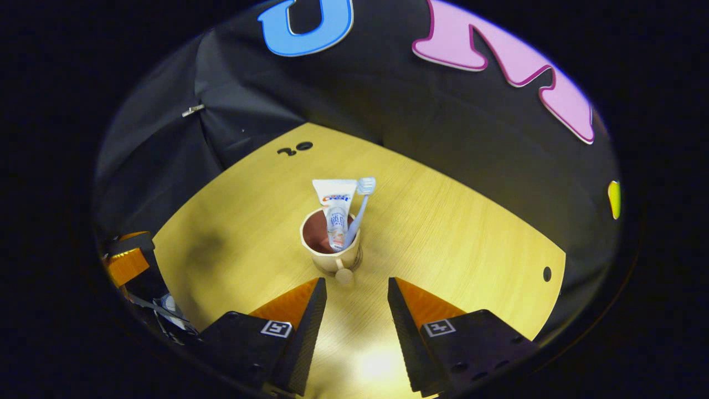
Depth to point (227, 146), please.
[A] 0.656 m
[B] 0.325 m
A
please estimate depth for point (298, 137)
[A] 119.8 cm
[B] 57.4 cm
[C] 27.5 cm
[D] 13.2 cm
B
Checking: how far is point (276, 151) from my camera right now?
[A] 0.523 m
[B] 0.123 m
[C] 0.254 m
A
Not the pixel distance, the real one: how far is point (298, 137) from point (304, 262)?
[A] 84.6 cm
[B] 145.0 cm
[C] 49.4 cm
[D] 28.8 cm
C
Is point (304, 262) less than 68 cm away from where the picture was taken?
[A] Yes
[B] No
A
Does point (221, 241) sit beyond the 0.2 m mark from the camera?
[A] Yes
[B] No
A
